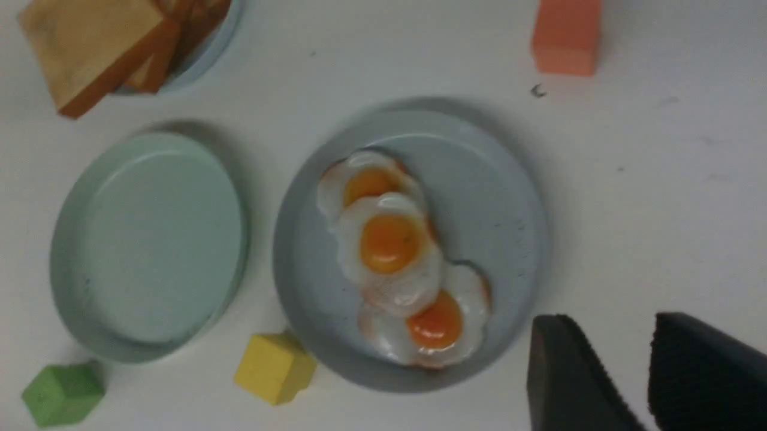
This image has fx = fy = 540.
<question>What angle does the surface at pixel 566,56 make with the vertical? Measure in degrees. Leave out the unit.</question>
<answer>1</answer>
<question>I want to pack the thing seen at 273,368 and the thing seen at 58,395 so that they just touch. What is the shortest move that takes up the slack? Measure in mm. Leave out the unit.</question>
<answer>144</answer>
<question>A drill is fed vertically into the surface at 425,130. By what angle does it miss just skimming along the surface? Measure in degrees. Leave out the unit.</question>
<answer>54</answer>
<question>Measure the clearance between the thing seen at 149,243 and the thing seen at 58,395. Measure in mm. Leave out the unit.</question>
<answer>17</answer>
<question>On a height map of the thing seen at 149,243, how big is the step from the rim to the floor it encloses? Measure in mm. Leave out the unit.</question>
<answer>16</answer>
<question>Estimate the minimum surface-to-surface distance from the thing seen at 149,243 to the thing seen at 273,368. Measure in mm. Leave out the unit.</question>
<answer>44</answer>
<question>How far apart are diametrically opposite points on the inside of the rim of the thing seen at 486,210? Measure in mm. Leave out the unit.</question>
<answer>174</answer>
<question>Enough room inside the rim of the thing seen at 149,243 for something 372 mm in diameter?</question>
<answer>No</answer>
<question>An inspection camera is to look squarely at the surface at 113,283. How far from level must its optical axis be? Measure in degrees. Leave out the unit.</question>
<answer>89</answer>
